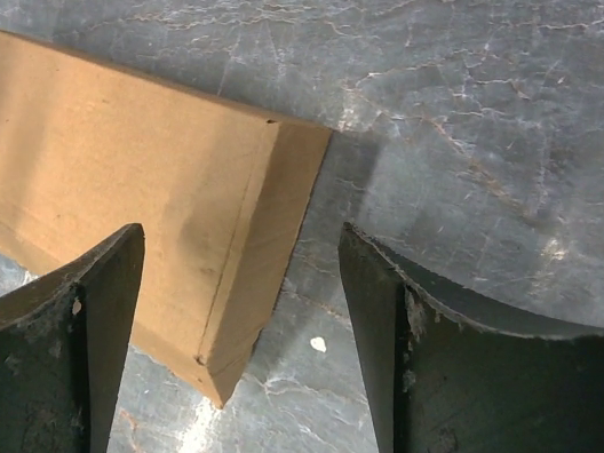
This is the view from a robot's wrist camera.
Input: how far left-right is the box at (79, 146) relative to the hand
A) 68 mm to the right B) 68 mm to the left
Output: B
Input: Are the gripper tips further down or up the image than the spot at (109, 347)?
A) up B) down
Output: A
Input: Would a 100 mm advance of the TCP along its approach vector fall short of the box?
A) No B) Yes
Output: A
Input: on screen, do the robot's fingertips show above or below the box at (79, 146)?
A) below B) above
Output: A
